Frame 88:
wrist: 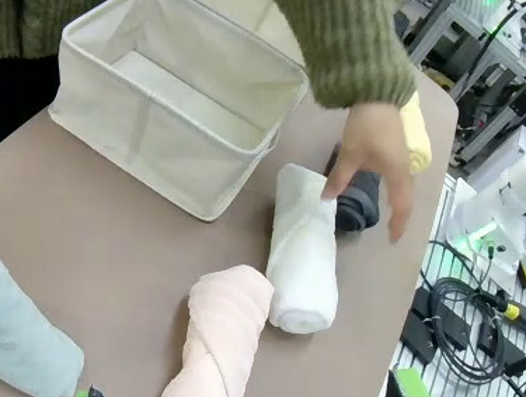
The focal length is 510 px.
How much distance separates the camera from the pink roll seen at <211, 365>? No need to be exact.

~0.47 m

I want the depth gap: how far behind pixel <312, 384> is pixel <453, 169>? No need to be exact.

~2.13 m

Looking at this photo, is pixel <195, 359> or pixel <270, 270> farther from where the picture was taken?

pixel <270, 270>

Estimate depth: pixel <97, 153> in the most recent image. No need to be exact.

~0.65 m

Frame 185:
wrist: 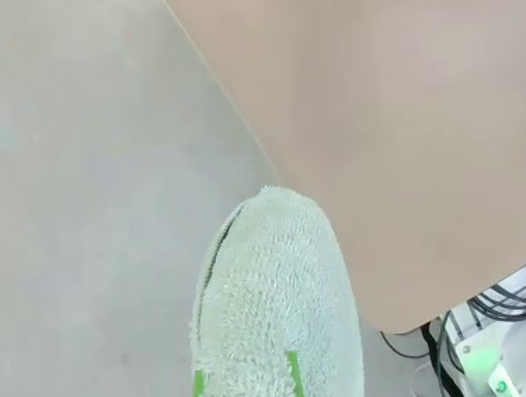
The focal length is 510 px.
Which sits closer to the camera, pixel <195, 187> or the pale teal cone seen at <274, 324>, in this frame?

the pale teal cone seen at <274, 324>

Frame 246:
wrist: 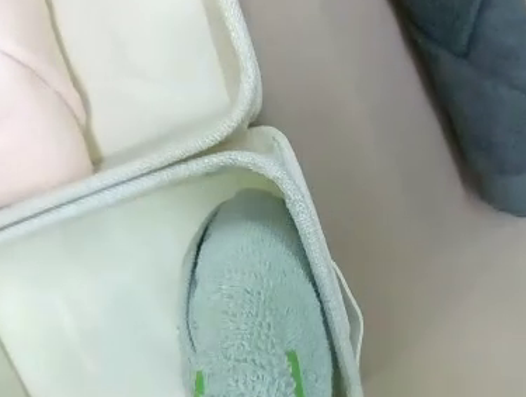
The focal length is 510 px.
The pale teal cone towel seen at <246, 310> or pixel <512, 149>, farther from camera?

pixel <512, 149>

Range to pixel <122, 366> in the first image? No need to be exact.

~0.51 m

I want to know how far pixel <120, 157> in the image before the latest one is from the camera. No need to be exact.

~1.48 m

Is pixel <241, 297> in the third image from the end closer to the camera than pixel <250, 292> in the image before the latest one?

no

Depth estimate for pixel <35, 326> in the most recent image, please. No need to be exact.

~0.36 m

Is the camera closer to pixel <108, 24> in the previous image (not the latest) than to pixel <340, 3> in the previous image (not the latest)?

no

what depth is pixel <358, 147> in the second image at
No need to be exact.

~0.51 m

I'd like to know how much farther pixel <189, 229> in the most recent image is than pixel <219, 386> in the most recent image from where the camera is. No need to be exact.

~0.23 m

